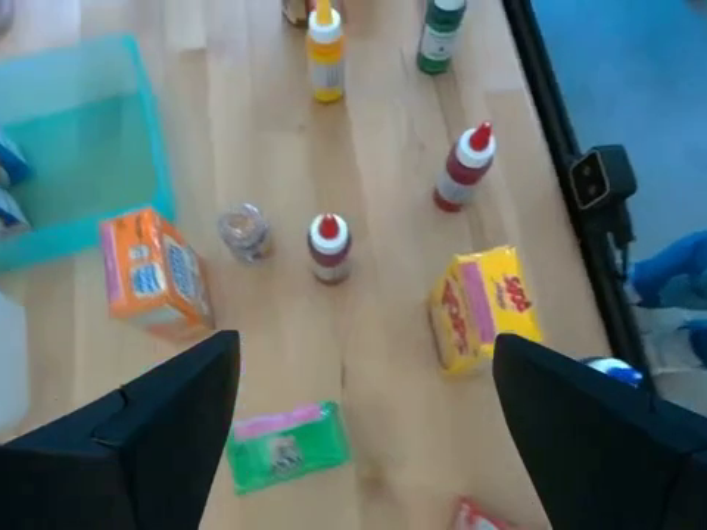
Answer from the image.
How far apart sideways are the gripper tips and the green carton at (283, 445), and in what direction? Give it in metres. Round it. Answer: 0.03 m to the left
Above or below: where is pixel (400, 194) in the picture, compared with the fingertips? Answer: above
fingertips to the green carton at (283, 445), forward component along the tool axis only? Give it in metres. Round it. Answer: 0.13 m
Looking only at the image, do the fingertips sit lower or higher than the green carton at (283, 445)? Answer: higher
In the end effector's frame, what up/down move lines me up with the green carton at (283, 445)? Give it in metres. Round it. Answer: 0.14 m down
